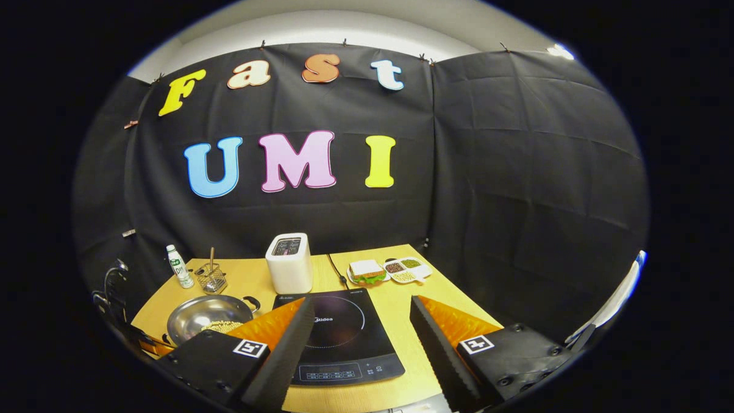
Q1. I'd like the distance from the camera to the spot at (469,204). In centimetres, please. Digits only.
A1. 100.4

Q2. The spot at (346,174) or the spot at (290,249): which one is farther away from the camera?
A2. spot at (346,174)

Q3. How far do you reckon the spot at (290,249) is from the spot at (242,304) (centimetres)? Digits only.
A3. 26.6

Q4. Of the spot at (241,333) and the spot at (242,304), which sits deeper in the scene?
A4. spot at (242,304)

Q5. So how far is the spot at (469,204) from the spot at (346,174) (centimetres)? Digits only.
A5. 70.4

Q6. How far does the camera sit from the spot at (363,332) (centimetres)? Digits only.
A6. 35.8

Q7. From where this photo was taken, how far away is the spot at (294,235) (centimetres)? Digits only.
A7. 71.6

